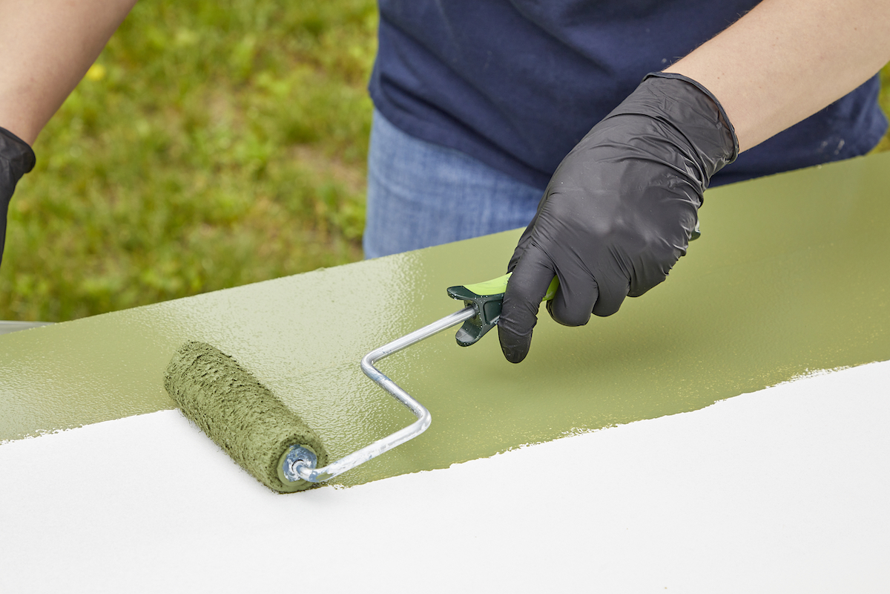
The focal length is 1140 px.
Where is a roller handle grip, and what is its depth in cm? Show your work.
Position in the image: (486, 305)
Opposite edges: (455, 335), (555, 276)
Apparent size = √((555 − 455)² + (335 − 276)²) = 116 px
Actual size ≈ 6.3 cm
Depth = focal length × actual size ÷ apparent size = 1140 × 6.3 ÷ 116 = 61.9 cm
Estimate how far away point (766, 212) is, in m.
0.782
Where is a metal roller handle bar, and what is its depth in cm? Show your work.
Position in the image: (348, 462)
Opposite edges: (311, 482), (469, 305)
Apparent size = √((469 − 311)² + (482 − 305)²) = 237 px
Actual size ≈ 11.7 cm
Depth = focal length × actual size ÷ apparent size = 1140 × 11.7 ÷ 237 = 56.3 cm
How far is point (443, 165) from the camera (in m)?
0.877
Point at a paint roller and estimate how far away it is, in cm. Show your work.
Position in the image: (281, 427)
Opposite edges: (204, 432), (553, 293)
Apparent size = √((553 − 204)² + (432 − 293)²) = 376 px
Actual size ≈ 19.2 cm
Depth = focal length × actual size ÷ apparent size = 1140 × 19.2 ÷ 376 = 58.2 cm
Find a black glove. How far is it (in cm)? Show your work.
Position in the image: (618, 206)
Opposite edges: (506, 356), (708, 92)
Apparent size = √((708 − 506)² + (356 − 92)²) = 332 px
Actual size ≈ 19.0 cm
Depth = focal length × actual size ÷ apparent size = 1140 × 19.0 ÷ 332 = 65.2 cm
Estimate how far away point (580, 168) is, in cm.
65.2
